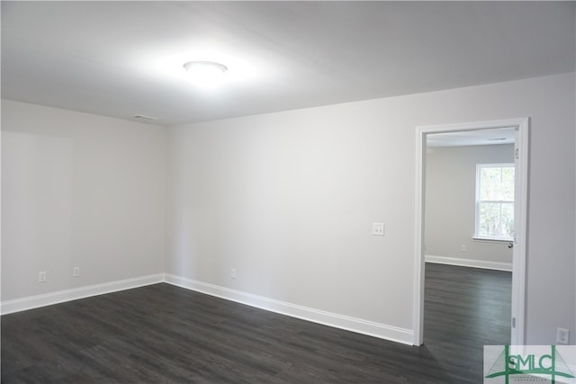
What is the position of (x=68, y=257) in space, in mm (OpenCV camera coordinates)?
(-2849, 854, 4844)

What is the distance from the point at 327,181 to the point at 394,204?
0.81 meters

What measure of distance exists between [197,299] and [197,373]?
210 cm

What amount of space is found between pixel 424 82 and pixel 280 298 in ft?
9.52

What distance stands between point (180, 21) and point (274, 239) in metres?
3.01

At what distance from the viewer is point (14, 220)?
434cm

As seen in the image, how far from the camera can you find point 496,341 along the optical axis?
3732 mm

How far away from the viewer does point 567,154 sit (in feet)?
9.50

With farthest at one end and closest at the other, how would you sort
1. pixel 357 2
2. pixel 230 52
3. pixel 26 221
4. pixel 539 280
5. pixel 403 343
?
1. pixel 26 221
2. pixel 403 343
3. pixel 539 280
4. pixel 230 52
5. pixel 357 2

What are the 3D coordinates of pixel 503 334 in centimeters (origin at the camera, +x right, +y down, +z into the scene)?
(227, 150, 392)

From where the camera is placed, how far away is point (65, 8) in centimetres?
194

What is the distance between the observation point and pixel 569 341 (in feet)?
9.45

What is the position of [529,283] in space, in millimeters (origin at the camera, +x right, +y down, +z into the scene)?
(1970, 748, 3037)

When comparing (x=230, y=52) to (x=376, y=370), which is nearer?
(x=230, y=52)

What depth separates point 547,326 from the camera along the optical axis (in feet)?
9.73

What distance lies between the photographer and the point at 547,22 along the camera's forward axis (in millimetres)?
2010

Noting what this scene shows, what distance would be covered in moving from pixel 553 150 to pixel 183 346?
3.60 m

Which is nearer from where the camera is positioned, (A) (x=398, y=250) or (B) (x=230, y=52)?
(B) (x=230, y=52)

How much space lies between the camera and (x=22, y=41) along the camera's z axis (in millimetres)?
2400

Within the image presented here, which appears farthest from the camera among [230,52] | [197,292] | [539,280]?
[197,292]

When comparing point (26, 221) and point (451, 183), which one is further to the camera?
point (451, 183)

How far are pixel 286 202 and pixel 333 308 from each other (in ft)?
4.37

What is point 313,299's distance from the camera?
4.27 meters
